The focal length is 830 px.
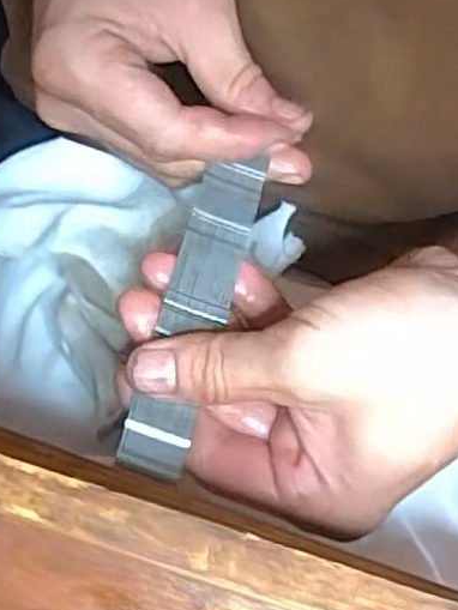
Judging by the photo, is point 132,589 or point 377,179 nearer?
point 132,589

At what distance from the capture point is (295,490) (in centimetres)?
26.1

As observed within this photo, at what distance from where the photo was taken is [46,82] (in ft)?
0.941

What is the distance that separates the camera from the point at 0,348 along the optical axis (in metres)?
0.413

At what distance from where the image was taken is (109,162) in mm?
411

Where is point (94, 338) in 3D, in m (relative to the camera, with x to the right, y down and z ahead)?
(-0.058, 0.014, 0.353)

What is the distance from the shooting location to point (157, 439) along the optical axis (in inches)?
10.91

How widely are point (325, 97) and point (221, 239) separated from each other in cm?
10.0

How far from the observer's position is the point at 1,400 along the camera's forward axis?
15.87 inches

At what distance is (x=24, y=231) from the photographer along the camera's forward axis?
16.03 inches

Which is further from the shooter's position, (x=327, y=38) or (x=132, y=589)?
(x=327, y=38)

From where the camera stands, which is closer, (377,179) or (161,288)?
(161,288)

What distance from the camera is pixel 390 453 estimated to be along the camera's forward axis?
25.1 centimetres

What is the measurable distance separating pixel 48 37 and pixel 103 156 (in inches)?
5.10

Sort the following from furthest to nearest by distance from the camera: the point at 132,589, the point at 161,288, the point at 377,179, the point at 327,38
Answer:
the point at 377,179, the point at 327,38, the point at 161,288, the point at 132,589

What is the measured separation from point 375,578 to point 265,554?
0.084 feet

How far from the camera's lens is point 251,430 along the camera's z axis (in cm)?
28.5

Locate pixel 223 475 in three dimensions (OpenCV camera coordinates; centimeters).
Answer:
(-0.2, 5.6, 27.0)

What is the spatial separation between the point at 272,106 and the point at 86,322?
12.1 centimetres

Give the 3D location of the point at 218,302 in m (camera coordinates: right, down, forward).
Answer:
(-0.004, -0.001, 0.290)

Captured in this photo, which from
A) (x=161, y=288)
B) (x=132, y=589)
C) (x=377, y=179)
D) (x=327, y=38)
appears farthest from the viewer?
(x=377, y=179)

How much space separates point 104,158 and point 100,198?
22mm

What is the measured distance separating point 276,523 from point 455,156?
182 mm
